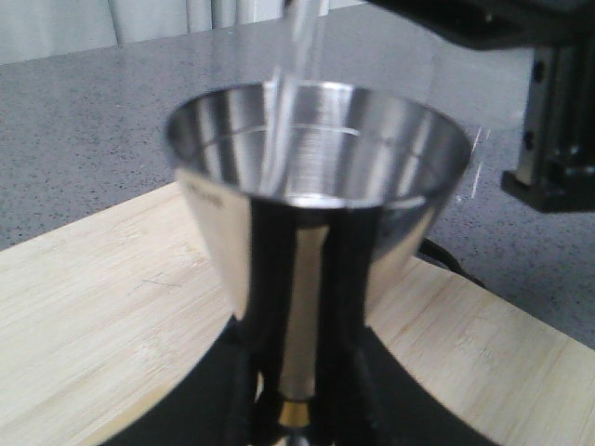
Comparing the spot at pixel (416,155) with the spot at pixel (210,231), the object at greater depth is the spot at pixel (416,155).
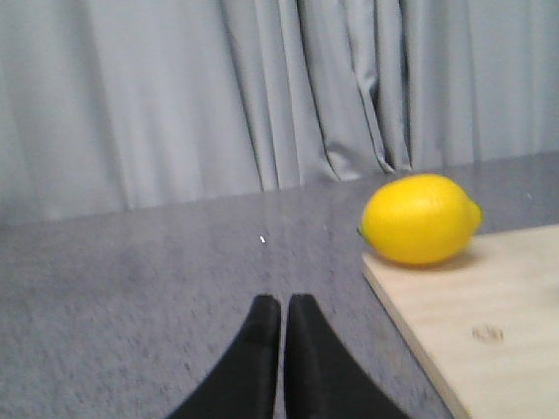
Comparing the spot at pixel (47,286) with the spot at pixel (521,347), the object at greater depth is the spot at pixel (47,286).
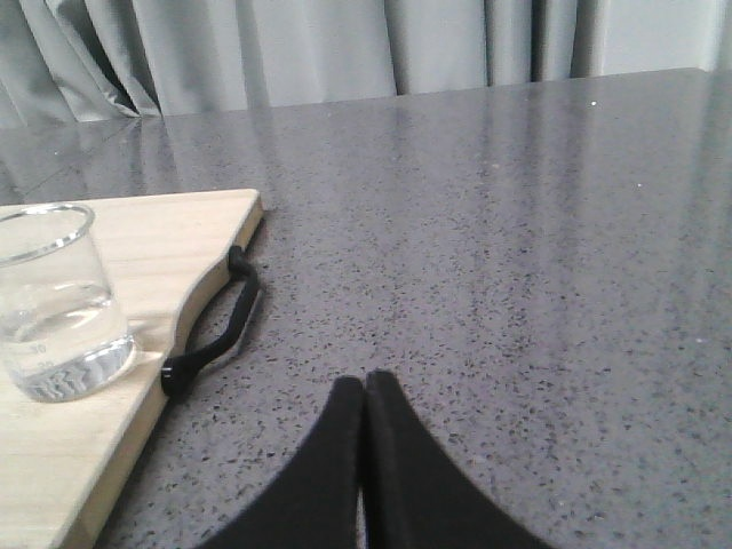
Comparing the spot at pixel (103,432) with the spot at pixel (180,120), the object at greater depth is the spot at pixel (180,120).
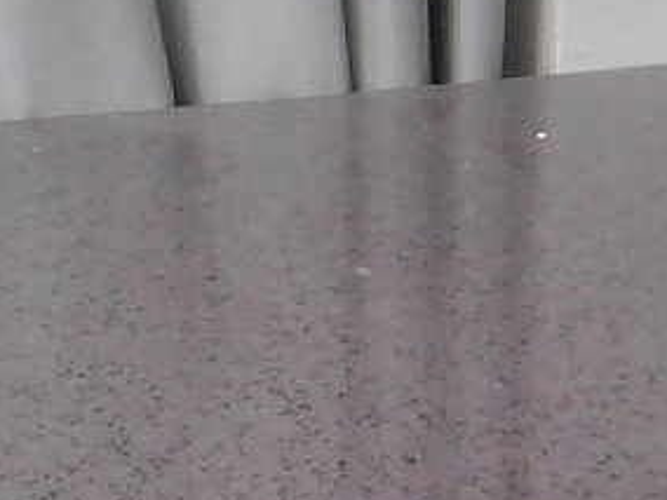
Comparing the spot at pixel (515,73) with the spot at pixel (407,200), the object at greater depth is the spot at pixel (515,73).
